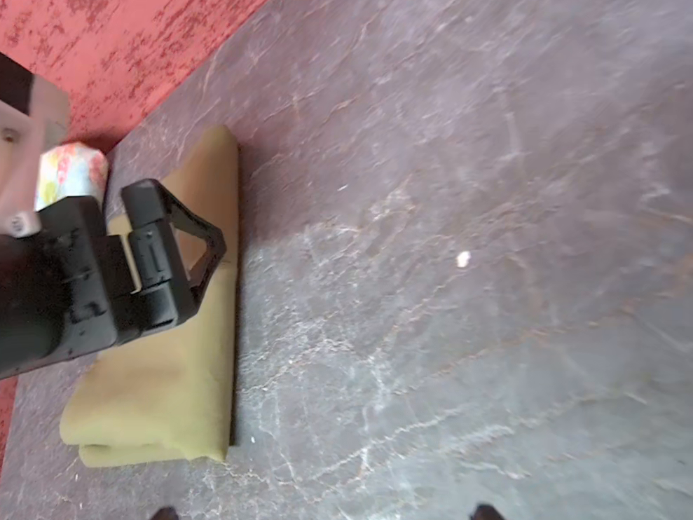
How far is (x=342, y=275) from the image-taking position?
11.16 inches

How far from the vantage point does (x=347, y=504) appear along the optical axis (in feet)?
0.795

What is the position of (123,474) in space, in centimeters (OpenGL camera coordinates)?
(-19.1, -17.1, -38.8)

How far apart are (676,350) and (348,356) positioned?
149mm

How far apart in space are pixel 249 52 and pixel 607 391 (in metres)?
0.374

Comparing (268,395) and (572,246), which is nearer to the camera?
(572,246)

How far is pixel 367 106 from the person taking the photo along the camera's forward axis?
0.306 meters

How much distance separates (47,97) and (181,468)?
246 mm

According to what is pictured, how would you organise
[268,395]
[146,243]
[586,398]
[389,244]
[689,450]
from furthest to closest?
[268,395], [389,244], [146,243], [586,398], [689,450]

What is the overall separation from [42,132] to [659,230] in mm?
282

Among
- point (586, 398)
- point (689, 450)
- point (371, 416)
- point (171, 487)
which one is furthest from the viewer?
point (171, 487)

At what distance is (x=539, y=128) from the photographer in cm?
22.7

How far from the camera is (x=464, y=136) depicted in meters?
0.253

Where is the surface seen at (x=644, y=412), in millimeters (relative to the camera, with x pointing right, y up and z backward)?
(106, -51, -175)

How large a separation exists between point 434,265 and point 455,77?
10.1 cm

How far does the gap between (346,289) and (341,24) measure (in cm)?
18.7

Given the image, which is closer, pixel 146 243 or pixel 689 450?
pixel 689 450

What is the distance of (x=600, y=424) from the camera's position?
0.599 feet

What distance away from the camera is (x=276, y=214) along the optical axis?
0.339m

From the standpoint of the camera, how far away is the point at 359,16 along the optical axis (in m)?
0.334

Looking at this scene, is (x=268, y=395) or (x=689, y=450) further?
(x=268, y=395)

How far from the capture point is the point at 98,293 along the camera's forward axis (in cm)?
20.6

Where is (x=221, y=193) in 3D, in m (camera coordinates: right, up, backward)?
(-0.093, 0.046, -0.344)
